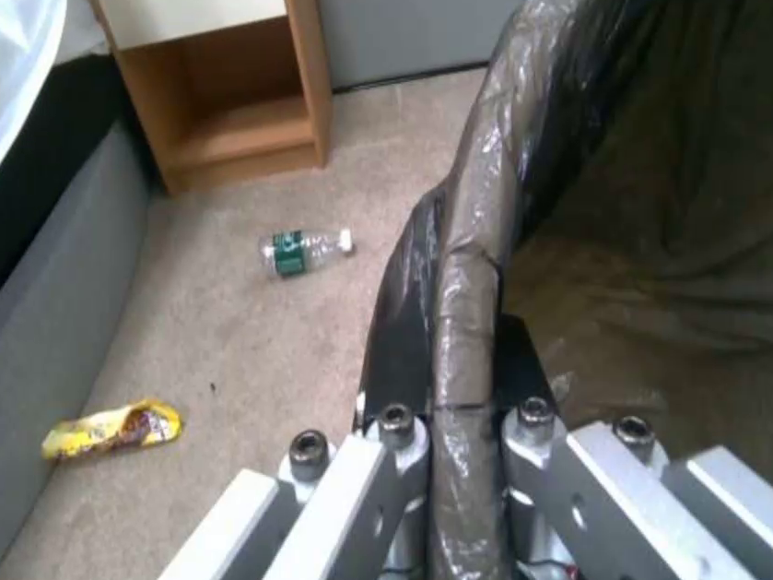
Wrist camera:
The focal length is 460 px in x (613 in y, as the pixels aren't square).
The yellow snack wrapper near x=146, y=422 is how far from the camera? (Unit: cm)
68.9 centimetres
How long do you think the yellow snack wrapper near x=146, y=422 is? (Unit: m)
0.201 metres
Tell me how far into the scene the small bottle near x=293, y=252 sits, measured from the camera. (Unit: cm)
85.1 centimetres
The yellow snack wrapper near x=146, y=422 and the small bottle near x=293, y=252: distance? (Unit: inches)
12.6 inches
